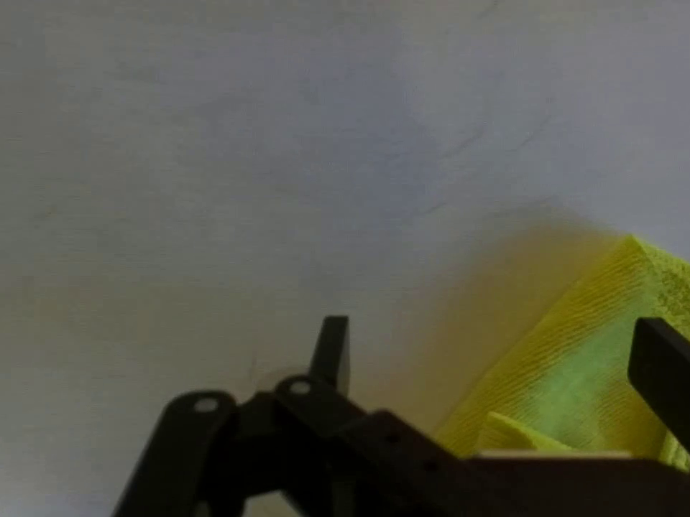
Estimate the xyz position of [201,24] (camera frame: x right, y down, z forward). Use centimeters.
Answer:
(-5.3, -8.8, 20.5)

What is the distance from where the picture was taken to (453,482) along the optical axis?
0.256 feet

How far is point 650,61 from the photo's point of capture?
190 millimetres

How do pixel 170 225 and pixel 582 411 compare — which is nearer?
pixel 582 411

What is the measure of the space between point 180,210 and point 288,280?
51mm

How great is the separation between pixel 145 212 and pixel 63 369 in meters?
0.075

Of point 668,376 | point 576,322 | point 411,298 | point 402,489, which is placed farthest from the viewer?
point 411,298

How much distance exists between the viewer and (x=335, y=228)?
21.1 centimetres

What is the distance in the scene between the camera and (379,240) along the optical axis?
210 millimetres

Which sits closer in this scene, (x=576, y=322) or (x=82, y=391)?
(x=576, y=322)

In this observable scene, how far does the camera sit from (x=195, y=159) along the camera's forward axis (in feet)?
0.695

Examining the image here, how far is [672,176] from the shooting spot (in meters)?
0.196

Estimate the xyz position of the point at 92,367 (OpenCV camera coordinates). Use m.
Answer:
(-0.103, 0.045, 0.228)

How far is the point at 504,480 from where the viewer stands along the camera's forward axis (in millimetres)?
80

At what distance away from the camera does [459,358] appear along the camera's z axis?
0.704 ft

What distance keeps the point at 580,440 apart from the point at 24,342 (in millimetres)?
226

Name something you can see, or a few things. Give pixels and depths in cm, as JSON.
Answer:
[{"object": "folded yellow cloth", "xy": [576, 380], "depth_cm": 19.2}]

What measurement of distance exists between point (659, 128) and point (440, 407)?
141mm
